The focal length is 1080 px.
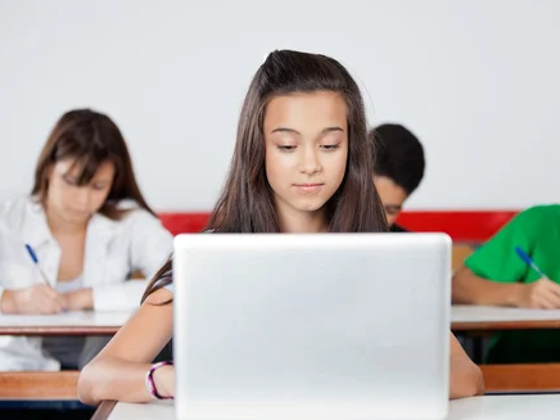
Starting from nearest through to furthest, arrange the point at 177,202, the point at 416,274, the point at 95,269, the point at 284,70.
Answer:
1. the point at 416,274
2. the point at 284,70
3. the point at 95,269
4. the point at 177,202

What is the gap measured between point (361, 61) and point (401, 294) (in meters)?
2.65

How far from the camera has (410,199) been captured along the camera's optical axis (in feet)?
12.1

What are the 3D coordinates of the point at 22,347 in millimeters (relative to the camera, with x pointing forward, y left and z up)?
(2609, 615, -328)

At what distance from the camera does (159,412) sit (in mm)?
1303

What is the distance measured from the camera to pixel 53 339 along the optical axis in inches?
106

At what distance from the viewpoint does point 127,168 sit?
9.20 feet

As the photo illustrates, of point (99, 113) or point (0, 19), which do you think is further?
point (0, 19)

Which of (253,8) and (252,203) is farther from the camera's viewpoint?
(253,8)

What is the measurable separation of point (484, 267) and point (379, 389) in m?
1.67

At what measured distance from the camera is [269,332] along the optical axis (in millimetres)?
1136

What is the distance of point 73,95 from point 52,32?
0.74 feet

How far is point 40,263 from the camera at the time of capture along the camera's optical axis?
2775mm

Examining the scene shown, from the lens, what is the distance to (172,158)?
3.70 m

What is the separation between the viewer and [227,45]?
3711 mm

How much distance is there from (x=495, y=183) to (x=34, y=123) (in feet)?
5.18

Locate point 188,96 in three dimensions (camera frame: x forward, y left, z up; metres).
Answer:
(3.70, 0.31, 0.38)

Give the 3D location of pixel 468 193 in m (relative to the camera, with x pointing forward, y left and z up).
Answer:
(3.70, -0.65, 0.06)

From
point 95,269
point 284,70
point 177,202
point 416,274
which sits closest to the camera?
point 416,274

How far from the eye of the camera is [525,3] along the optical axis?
372cm

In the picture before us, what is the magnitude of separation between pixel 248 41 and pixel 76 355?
4.84 feet

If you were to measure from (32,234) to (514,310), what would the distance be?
1.22 meters

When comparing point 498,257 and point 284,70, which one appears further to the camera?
point 498,257
